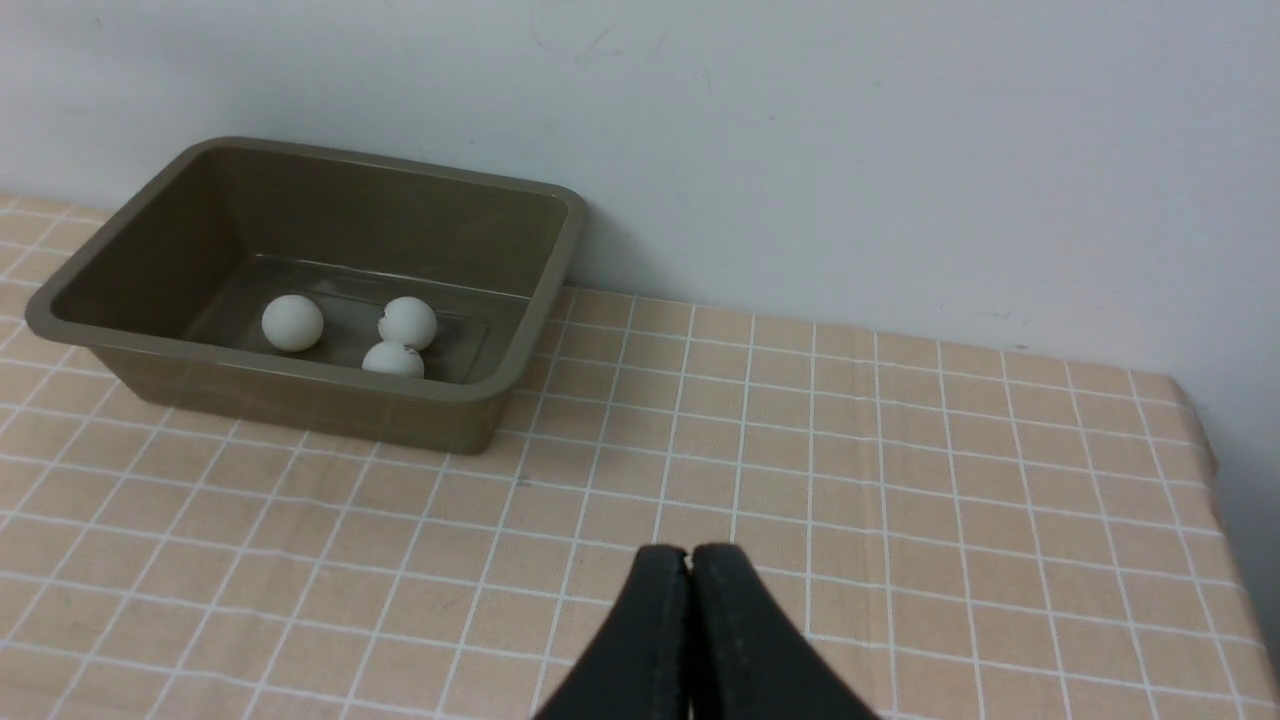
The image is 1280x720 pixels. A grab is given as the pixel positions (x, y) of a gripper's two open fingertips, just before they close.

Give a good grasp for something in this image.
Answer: [[289, 375], [331, 311]]

